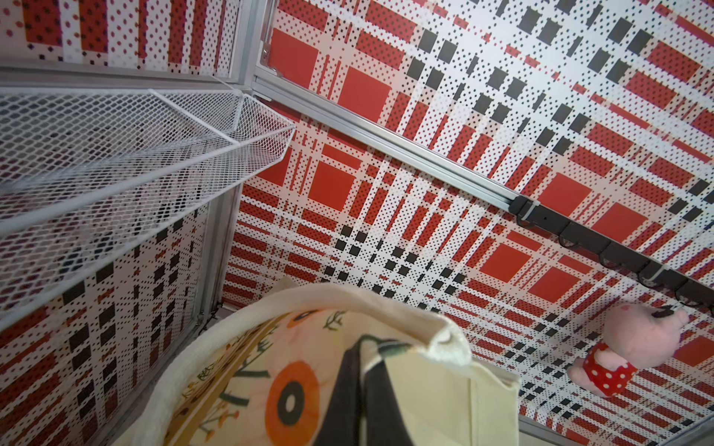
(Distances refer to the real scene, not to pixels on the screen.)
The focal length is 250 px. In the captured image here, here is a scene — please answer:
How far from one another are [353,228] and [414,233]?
0.385ft

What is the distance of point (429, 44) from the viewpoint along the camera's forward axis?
13.59 inches

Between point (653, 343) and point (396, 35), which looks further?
point (653, 343)

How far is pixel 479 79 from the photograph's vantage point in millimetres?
358

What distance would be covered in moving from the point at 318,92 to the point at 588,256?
21.81 inches

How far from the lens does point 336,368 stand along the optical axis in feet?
0.302

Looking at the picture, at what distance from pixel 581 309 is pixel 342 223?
52.8cm

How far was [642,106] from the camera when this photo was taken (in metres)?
0.355

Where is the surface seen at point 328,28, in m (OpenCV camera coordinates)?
(-0.043, -0.248, 0.346)

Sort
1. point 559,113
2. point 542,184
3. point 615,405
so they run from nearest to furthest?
point 559,113 → point 542,184 → point 615,405

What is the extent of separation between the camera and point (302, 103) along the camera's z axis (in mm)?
365

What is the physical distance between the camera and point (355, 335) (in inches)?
3.90

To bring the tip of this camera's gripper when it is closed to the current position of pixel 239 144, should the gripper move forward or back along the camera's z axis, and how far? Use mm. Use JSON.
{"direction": "forward", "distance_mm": 113}

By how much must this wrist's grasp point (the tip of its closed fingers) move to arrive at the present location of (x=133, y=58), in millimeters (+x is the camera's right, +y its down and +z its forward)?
(-194, -180, 118)

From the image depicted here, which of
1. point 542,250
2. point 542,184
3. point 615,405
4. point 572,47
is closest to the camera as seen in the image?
point 572,47

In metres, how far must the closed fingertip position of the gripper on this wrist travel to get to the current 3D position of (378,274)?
0.439

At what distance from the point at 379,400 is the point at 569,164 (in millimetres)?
480

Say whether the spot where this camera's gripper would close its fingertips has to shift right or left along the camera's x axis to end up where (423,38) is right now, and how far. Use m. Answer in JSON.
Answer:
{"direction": "right", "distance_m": 0.086}

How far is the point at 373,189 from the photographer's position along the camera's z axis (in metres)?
0.443

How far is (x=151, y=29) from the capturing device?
21.9 cm

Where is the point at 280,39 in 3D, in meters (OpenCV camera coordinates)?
(-0.114, -0.241, 0.356)

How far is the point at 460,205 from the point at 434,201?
4.5 centimetres

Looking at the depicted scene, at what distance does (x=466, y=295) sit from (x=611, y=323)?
0.253 m

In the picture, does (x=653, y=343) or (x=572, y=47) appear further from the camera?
(x=653, y=343)

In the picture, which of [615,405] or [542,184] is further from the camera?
[615,405]

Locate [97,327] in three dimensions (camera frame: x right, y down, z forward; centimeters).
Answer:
(-30.6, 11.7, 29.1)

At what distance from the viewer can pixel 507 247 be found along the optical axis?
1.558 ft
